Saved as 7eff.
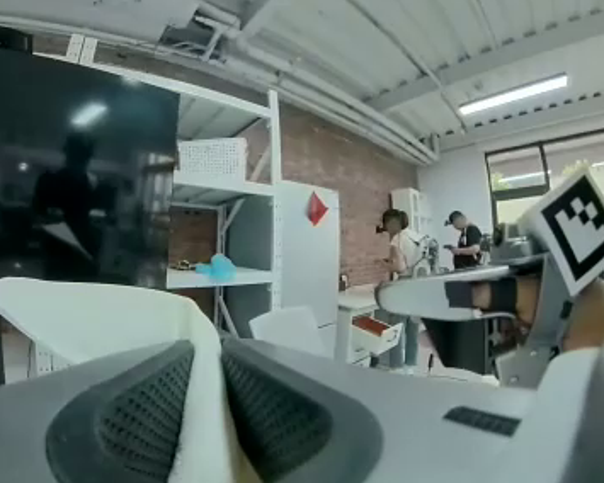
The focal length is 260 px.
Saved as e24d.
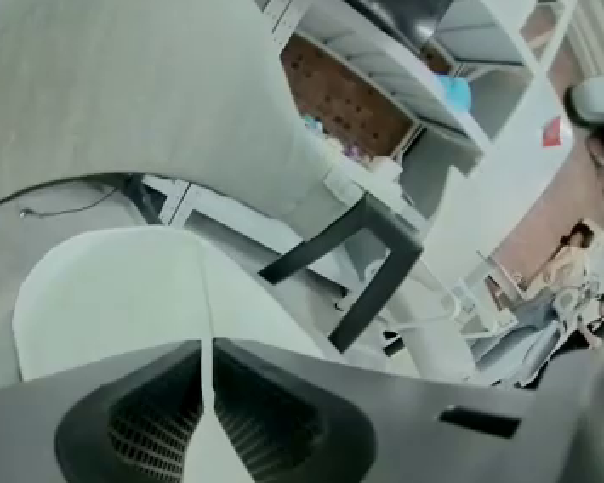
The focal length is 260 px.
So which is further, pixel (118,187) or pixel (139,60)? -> Pixel (118,187)
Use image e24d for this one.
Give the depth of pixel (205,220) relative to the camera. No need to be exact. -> 1.1 meters
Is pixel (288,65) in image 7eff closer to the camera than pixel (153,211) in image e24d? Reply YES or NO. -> NO
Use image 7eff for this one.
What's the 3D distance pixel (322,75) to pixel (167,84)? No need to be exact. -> 2.1 meters
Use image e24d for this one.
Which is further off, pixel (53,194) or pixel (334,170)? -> Pixel (53,194)
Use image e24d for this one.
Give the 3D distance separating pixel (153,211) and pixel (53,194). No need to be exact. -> 0.4 meters
